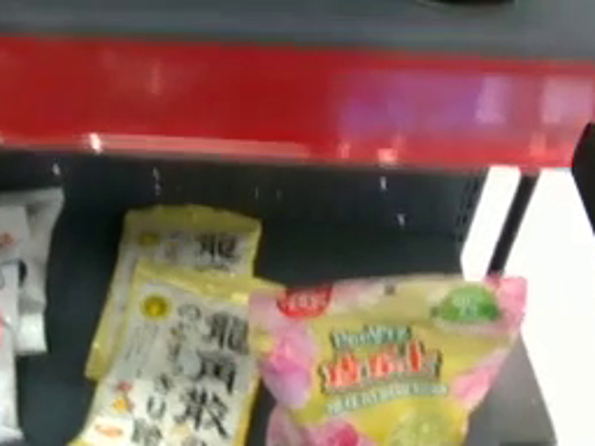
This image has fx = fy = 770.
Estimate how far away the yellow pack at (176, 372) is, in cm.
63.3
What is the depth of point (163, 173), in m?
0.754
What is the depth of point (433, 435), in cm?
54.5
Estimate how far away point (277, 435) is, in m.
0.570
